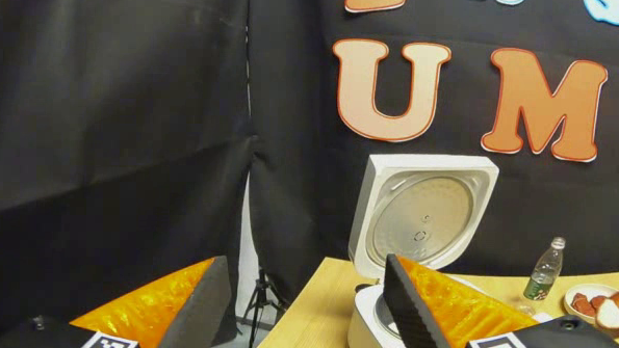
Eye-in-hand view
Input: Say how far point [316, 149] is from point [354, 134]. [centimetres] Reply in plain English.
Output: Looks like 14.3 centimetres.
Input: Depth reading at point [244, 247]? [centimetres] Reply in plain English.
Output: Roughly 114.2 centimetres.
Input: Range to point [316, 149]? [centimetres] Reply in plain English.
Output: It's roughly 100.5 centimetres from the lens.
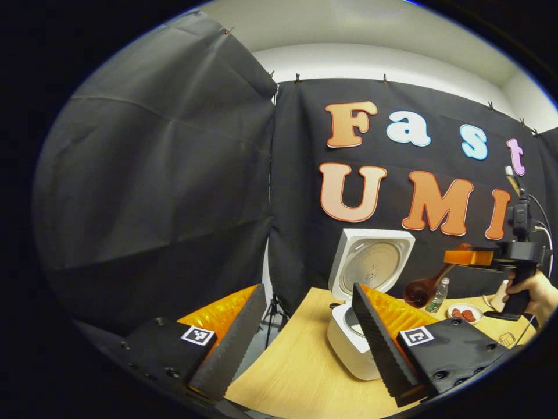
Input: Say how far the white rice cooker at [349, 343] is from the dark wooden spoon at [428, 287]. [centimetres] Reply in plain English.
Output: Looks like 21.7 centimetres.
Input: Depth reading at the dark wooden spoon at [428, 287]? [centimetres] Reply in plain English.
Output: Roughly 24.7 centimetres.
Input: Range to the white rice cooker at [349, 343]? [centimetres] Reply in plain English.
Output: It's roughly 27.9 centimetres from the lens.
